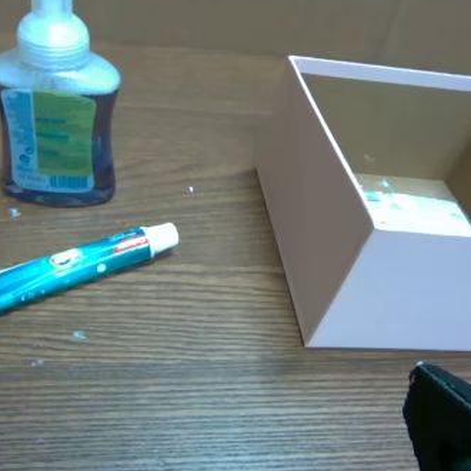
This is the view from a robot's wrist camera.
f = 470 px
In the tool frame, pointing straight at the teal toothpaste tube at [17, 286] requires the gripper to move down.
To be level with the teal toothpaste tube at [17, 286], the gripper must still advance 0.154 m.
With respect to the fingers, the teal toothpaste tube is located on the left.
